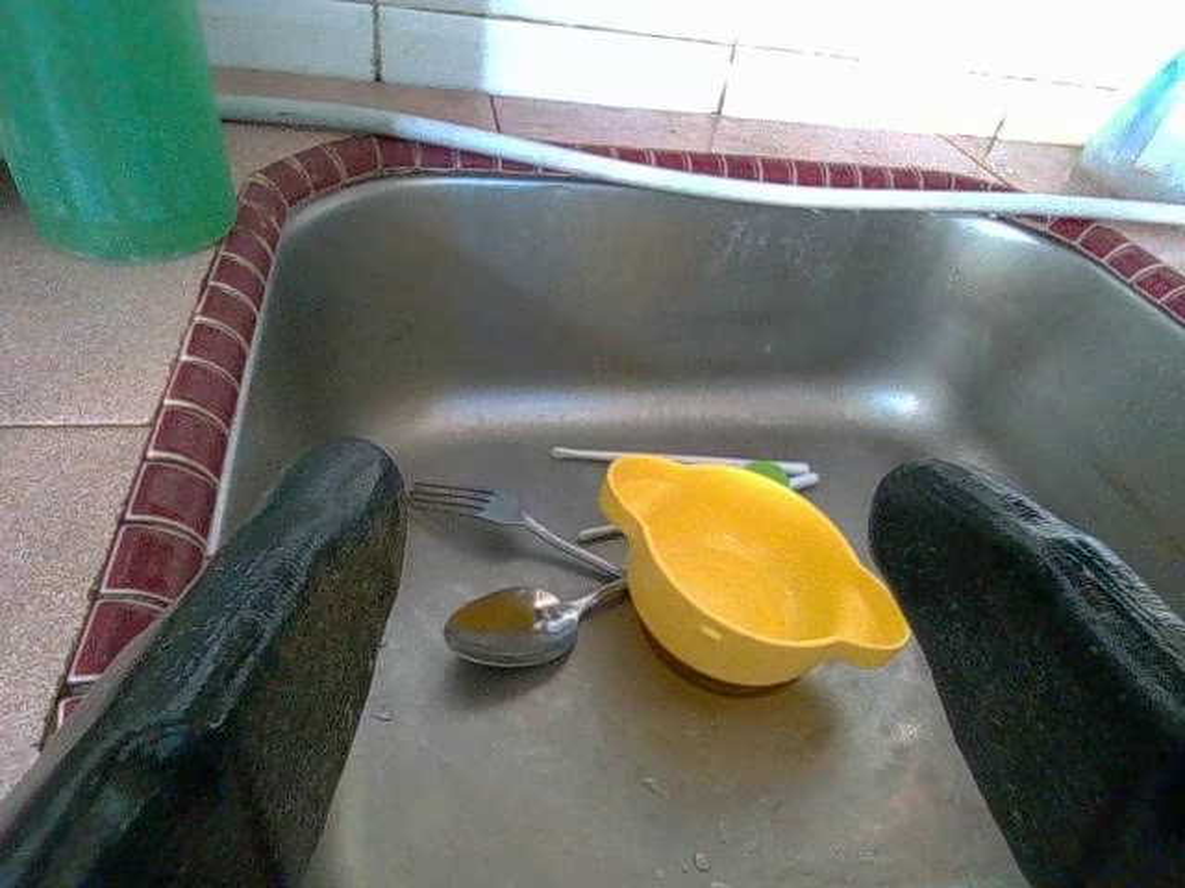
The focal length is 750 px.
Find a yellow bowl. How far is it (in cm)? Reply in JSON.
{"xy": [750, 587], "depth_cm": 33.8}
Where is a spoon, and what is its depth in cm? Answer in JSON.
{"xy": [515, 628], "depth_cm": 31.6}
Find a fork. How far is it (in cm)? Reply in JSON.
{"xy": [495, 507], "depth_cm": 37.5}
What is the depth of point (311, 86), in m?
0.360
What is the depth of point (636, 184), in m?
0.352
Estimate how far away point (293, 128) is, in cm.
32.4
